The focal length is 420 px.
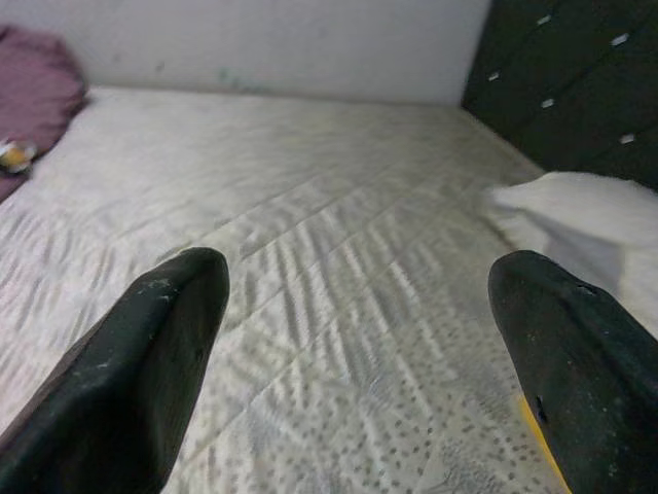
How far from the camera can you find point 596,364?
6.3 cm

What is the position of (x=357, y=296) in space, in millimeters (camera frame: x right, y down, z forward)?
(39, 79, 647)

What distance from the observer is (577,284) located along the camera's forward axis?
77 millimetres

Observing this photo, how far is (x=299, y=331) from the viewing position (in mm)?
575

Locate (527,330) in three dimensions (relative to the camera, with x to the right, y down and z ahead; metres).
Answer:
(0.040, 0.017, 0.085)

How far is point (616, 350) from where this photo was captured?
0.061m

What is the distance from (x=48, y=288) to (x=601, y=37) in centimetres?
121.2

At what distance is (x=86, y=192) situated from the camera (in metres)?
0.780

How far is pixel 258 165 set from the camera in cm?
94.8

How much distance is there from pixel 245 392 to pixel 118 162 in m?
0.633

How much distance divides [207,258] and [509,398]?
1.781ft

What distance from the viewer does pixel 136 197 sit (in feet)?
2.592

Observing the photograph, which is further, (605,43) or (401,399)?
(605,43)

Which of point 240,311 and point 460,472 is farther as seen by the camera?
point 240,311

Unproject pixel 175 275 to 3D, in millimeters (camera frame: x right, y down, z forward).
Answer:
(-30, 6, 79)

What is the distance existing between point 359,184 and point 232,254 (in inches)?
14.50

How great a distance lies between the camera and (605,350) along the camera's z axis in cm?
6.2

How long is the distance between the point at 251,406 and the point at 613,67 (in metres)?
1.040

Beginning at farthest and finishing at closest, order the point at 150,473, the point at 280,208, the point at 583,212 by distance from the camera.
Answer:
the point at 280,208
the point at 583,212
the point at 150,473

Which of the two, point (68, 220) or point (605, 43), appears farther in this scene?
point (605, 43)

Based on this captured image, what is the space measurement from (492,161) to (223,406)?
0.973m

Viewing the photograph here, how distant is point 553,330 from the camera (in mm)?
75

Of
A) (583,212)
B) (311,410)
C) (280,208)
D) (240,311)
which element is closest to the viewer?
(311,410)
